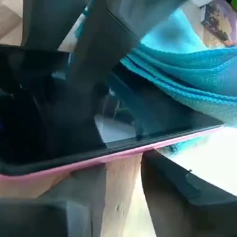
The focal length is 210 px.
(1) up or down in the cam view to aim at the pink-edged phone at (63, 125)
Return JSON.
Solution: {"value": "up"}
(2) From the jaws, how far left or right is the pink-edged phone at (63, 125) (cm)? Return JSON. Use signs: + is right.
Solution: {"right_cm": -2.7}
